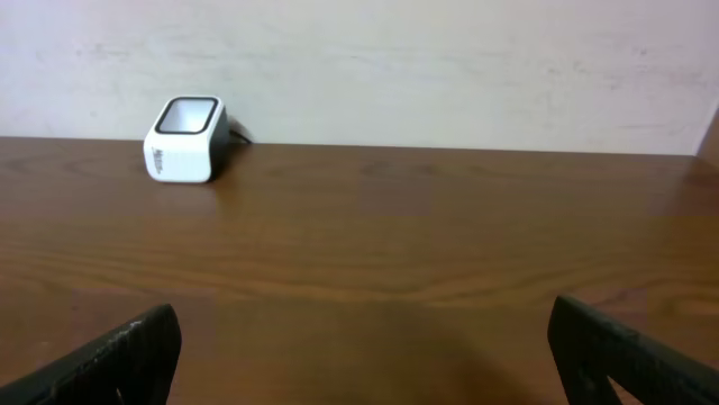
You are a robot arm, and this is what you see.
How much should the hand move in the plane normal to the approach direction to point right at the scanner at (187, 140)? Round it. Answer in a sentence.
It's 22cm to the left and 5cm down.
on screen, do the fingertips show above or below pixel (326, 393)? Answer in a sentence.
The fingertips appear above pixel (326, 393) in the picture.
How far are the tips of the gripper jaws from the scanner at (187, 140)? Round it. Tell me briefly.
Around 44cm, I'd say.
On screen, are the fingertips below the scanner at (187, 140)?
Yes.
